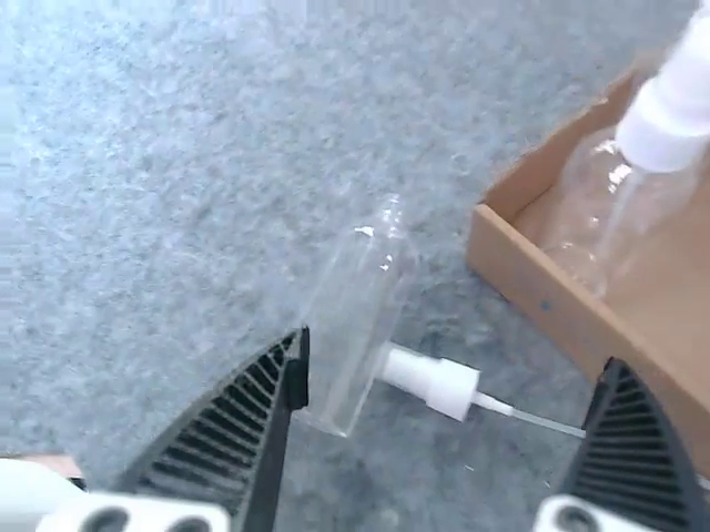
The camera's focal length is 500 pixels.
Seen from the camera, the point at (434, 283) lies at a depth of 26 centimetres.
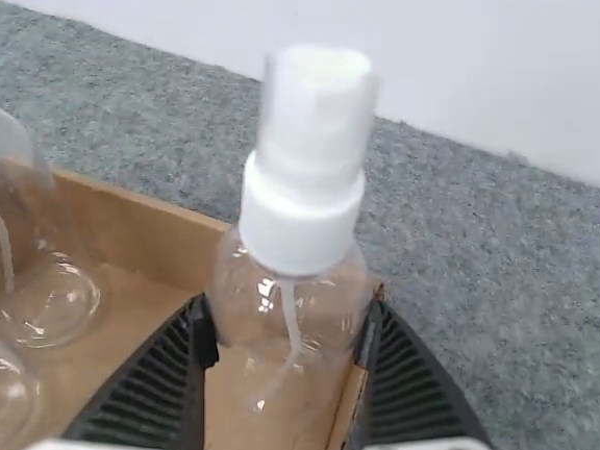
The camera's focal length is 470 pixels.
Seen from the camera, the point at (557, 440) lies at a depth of 19 centimetres.
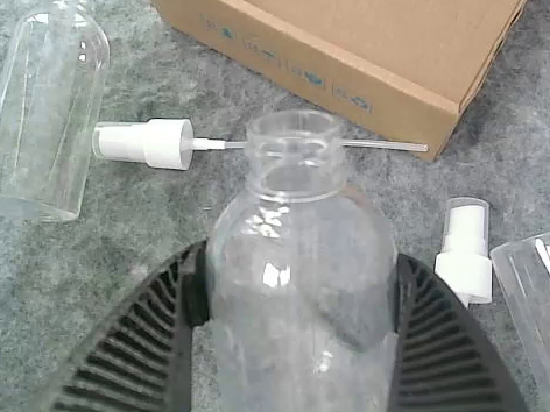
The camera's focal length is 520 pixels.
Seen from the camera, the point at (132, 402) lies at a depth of 9 centimetres.
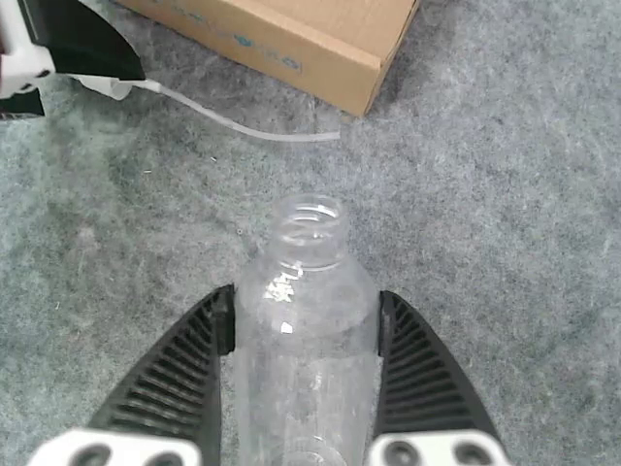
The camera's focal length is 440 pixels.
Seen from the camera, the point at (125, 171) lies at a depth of 22 centimetres.
